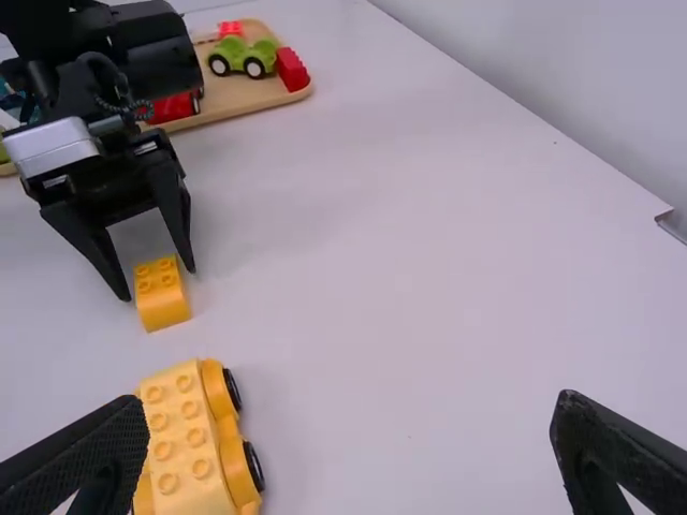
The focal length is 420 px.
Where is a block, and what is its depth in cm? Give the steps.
Pixel: (163, 306)
Edge pixels: (136, 300), (182, 288)
Size in the image = √((182 − 136)² + (300 − 288)²) = 48 px
Real size ≈ 3.2 cm
Depth = focal length × real size / size in the image = 420 × 3.2 / 48 = 28.0 cm
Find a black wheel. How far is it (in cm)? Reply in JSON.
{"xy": [253, 67], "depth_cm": 52.8}
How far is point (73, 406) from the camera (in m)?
0.264
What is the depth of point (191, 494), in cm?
19.3
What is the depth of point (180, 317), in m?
0.299
